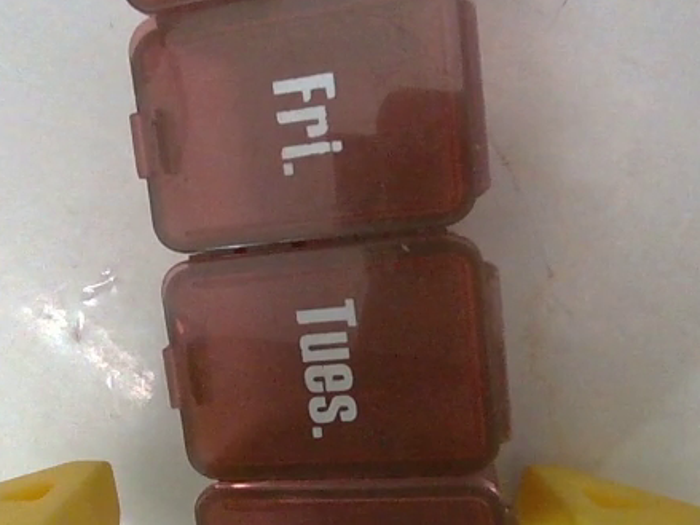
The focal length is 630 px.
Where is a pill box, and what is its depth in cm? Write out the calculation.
Location: (305, 114)
Edges: (131, 127), (480, 93)
Apparent size = sqrt((480 - 131)**2 + (127 - 93)**2) = 351 px
Physical size ~ 4.1 cm
Depth = focal length * physical size / apparent size = 630 * 4.1 / 351 = 7.4 cm
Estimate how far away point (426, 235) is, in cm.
7.0
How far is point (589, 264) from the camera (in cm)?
8.7
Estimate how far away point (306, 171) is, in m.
0.071
